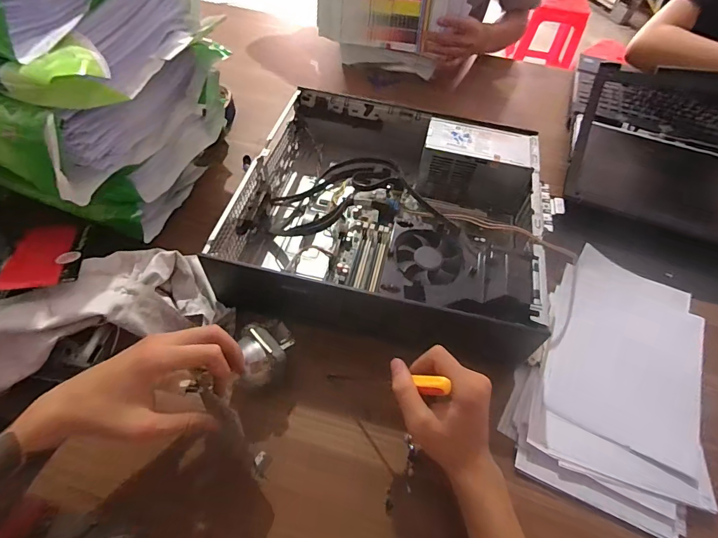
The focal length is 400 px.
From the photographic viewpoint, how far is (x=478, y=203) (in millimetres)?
592

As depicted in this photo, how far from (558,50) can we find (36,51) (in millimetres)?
2487

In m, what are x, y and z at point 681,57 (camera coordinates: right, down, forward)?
(0.569, -0.373, 0.697)

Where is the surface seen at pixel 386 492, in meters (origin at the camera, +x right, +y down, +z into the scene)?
(0.027, 0.220, 0.390)

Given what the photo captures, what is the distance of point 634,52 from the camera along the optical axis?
76.5 centimetres

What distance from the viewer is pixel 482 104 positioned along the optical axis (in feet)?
2.556

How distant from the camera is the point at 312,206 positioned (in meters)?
0.582

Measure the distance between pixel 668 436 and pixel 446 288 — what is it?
290mm

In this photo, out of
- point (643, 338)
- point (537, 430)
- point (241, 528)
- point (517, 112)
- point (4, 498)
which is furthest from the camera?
point (517, 112)

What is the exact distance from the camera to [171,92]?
1.622 feet

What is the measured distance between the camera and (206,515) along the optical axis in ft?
1.226

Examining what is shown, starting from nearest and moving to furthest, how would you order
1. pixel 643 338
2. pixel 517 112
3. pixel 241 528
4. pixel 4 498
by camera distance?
pixel 4 498
pixel 241 528
pixel 643 338
pixel 517 112

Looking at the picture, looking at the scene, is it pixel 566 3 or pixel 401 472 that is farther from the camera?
pixel 566 3

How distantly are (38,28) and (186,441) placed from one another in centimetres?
42.5

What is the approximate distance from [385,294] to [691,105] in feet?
2.526

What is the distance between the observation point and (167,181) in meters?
0.537

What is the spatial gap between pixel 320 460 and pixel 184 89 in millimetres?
478

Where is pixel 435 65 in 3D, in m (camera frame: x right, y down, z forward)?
(0.156, -0.416, 0.808)

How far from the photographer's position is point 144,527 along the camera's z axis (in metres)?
0.365

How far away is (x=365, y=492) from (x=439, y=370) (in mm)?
157

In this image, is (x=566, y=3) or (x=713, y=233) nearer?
(x=713, y=233)

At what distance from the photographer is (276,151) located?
57.7 centimetres

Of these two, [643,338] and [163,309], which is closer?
[163,309]
